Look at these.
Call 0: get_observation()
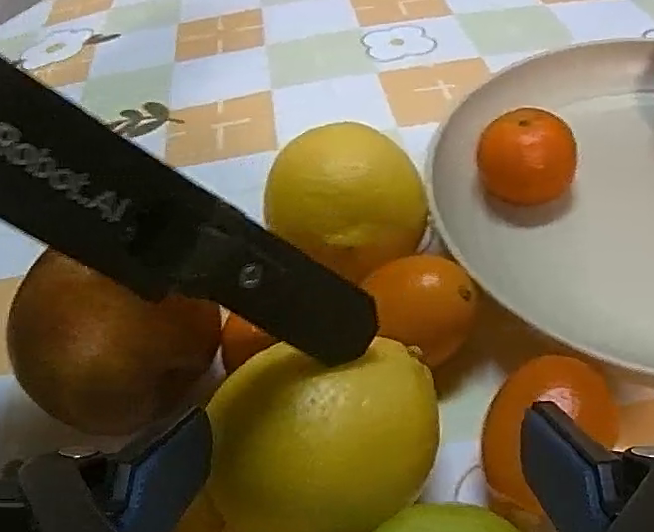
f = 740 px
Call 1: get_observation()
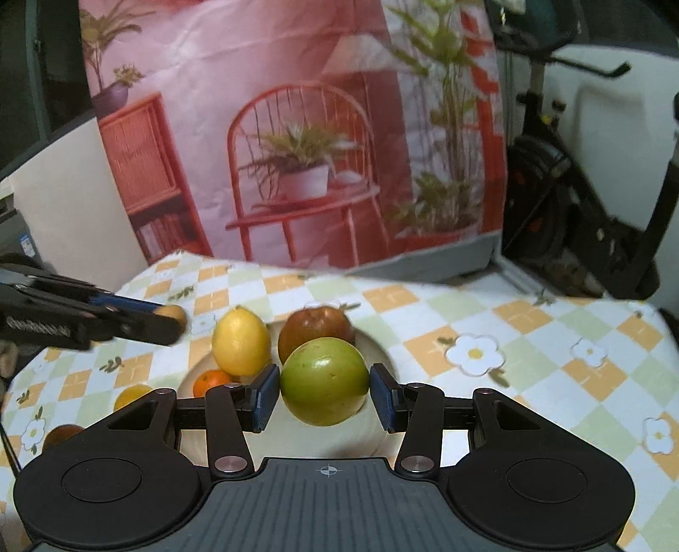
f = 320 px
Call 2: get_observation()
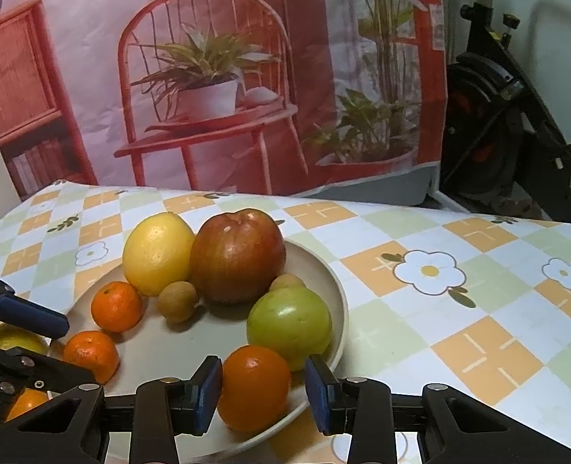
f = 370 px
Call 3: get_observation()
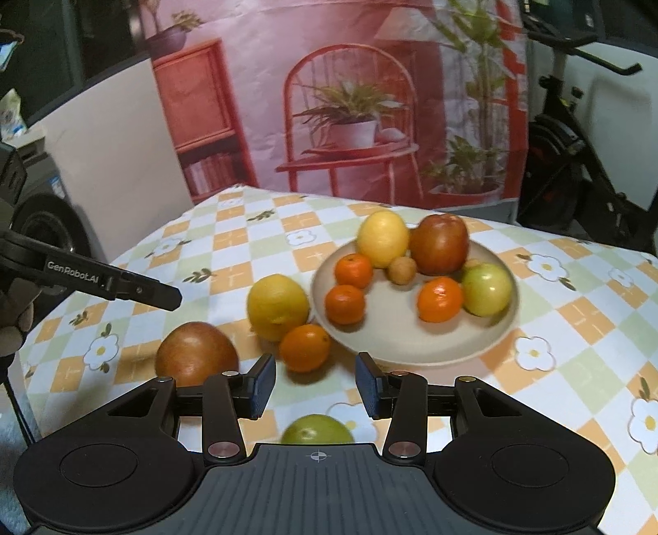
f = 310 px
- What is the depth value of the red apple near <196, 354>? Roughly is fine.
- about 21 cm
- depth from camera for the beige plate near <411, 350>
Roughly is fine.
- about 24 cm
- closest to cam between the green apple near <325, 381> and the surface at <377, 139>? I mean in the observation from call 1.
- the green apple near <325, 381>
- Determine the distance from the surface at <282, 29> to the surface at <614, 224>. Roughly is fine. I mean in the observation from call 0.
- about 25 cm
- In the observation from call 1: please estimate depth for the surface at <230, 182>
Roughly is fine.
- about 80 cm
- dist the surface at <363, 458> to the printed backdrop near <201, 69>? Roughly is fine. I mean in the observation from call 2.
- about 87 cm
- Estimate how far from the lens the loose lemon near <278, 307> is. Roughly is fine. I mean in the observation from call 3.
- about 24 cm
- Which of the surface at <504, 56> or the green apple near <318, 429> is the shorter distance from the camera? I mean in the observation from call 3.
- the green apple near <318, 429>
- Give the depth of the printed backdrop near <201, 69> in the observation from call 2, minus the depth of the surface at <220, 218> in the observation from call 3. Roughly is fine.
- 26 cm
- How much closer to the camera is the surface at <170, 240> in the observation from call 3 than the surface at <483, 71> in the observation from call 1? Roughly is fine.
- 25 cm
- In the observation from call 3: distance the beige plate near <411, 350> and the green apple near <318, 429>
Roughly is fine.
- about 11 cm
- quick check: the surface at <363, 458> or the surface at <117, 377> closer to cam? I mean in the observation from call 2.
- the surface at <363, 458>
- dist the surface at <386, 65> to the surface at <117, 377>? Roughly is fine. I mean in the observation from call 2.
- about 100 cm
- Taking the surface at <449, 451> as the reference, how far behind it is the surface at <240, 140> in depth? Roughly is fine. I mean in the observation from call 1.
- about 56 cm
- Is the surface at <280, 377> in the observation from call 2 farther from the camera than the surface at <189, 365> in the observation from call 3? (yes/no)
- no
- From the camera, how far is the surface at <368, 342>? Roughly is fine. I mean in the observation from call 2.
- about 22 cm
